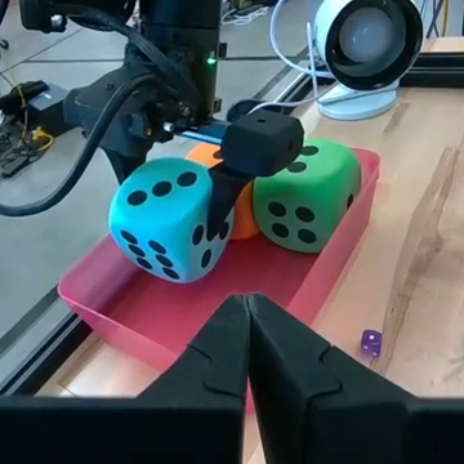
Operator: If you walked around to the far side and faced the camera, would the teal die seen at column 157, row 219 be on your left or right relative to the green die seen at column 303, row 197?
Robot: Right.
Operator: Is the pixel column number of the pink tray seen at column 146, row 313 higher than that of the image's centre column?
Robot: No.
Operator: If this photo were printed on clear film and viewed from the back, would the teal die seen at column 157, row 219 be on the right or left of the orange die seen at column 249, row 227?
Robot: Right.
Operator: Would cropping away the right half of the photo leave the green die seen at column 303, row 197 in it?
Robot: No.
